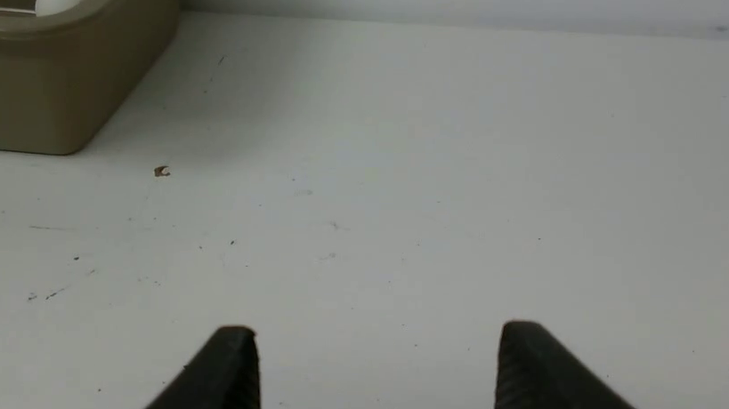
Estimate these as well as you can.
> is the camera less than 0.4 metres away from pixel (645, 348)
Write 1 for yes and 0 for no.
1
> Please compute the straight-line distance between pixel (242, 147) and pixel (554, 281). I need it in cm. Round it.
19
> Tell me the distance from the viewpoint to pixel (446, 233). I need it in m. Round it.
0.39
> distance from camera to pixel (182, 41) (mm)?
555
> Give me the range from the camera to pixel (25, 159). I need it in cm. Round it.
43
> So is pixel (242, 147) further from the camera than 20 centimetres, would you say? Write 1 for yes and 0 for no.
1
